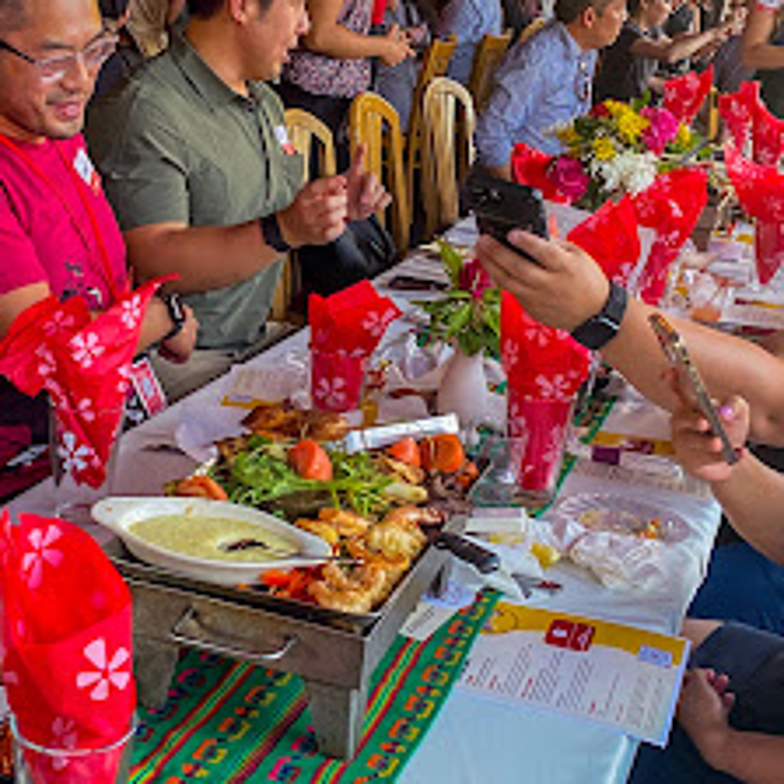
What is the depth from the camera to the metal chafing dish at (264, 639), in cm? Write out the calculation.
Edges: (119, 569), (444, 565)
True size across the view ≈ 35.1 cm
Apparent size = sqrt((444 - 119)^2 + (569 - 565)^2) = 325 px
Focal length ≈ 1360 px
Distance from the camera = focal length * true size / apparent size = 1360 * 35.1 / 325 = 146.9 cm
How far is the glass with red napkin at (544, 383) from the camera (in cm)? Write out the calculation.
Edges: (516, 300), (529, 498)
True size across the view ≈ 31.0 cm
Apparent size = sqrt((529 - 516)^2 + (498 - 300)^2) = 198 px
Distance from the camera = focal length * true size / apparent size = 1360 * 31.0 / 198 = 212.9 cm
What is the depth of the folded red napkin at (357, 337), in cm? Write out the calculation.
Edges: (354, 284), (354, 410)
True size across the view ≈ 21.6 cm
Apparent size = 410 - 284 = 126 px
Distance from the camera = focal length * true size / apparent size = 1360 * 21.6 / 126 = 233.1 cm
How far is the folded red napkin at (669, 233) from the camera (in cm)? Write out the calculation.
Edges: (700, 166), (639, 297)
True size across the view ≈ 33.4 cm
Apparent size = sqrt((700 - 639)^2 + (297 - 166)^2) = 145 px
Distance from the camera = focal length * true size / apparent size = 1360 * 33.4 / 145 = 313.3 cm
